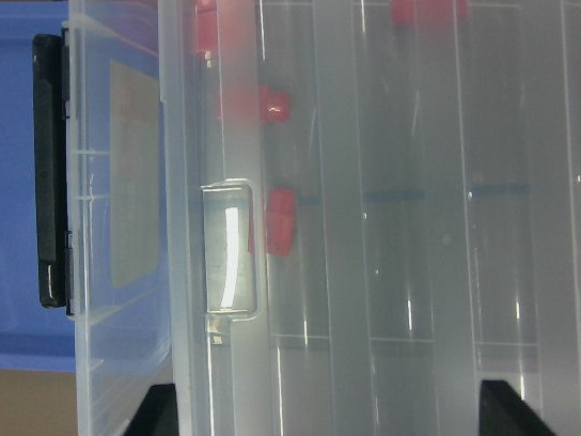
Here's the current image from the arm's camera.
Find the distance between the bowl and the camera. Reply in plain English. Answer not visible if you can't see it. not visible
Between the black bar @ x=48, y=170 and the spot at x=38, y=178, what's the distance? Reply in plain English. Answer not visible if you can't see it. Measured in 3D, the distance from the black bar @ x=48, y=170 to the spot at x=38, y=178 is 10 mm.
